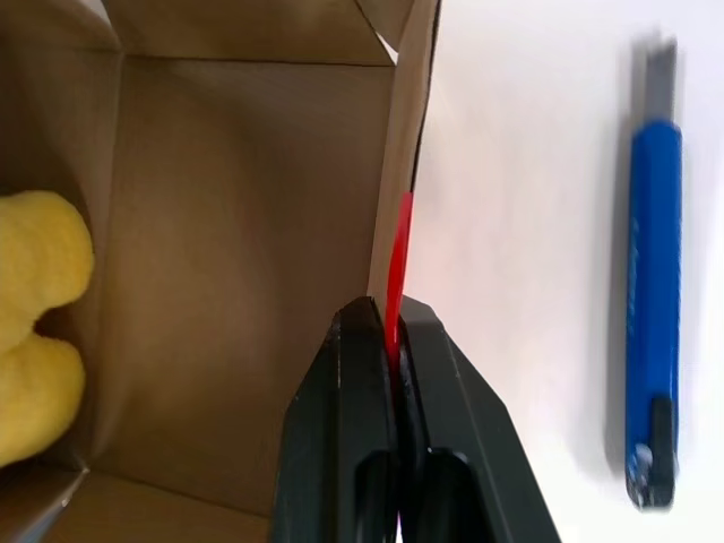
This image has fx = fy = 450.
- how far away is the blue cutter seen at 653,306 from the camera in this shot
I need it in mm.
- Approx. 136 mm
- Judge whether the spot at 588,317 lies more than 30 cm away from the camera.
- No
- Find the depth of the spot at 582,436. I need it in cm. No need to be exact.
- Approx. 15 cm
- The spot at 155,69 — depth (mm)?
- Approx. 156 mm
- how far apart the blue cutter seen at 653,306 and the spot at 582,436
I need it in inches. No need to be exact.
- Approx. 2 in
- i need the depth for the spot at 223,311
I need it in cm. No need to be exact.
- Approx. 15 cm
